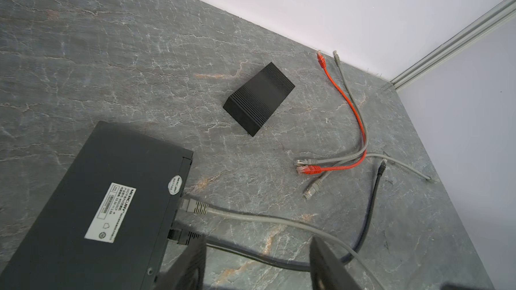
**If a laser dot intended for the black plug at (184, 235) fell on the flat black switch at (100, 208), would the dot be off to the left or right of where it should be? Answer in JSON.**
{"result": "left"}

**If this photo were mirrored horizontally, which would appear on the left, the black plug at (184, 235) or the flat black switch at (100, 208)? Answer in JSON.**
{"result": "the black plug"}

